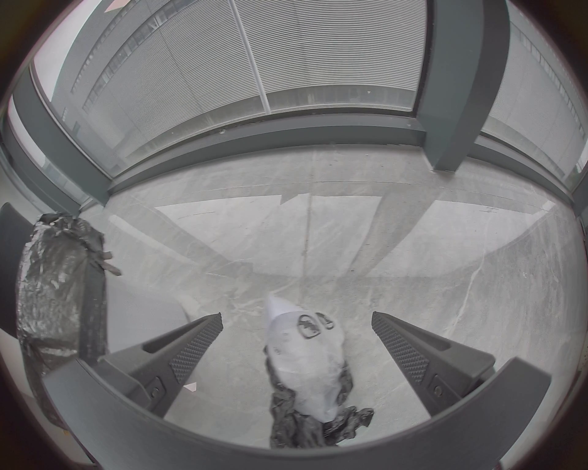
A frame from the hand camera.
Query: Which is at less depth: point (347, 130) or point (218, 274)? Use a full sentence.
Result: From the camera's viewpoint, the closer of point (347, 130) and point (218, 274) is point (218, 274).
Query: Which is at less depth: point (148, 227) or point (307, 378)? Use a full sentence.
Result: From the camera's viewpoint, the closer of point (148, 227) and point (307, 378) is point (307, 378).
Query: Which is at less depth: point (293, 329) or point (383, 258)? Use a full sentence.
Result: From the camera's viewpoint, the closer of point (293, 329) and point (383, 258) is point (293, 329).
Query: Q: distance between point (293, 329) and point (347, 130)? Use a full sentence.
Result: The actual distance between point (293, 329) and point (347, 130) is close to 37.8 cm.
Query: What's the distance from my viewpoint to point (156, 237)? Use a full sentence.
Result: The distance from the camera to point (156, 237) is 32.2 cm.
